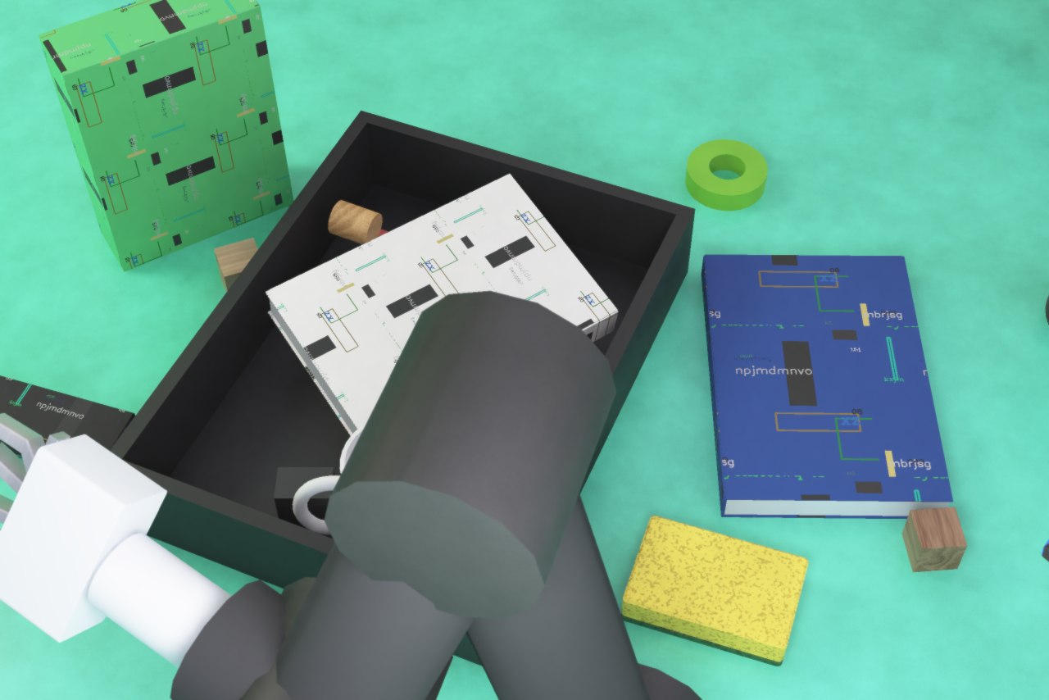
Euclidean the box at column 171, row 120–the book at column 819, row 388	545 mm
Euclidean the sponge at column 715, row 590–the block at column 934, row 539	161 mm
Euclidean the spot at column 1013, row 152–the spot at column 846, row 488	430 mm
Euclidean the spot at column 619, row 393–the spot at column 424, row 62	455 mm
Euclidean the spot at column 728, row 464–the spot at column 371, row 189	420 mm
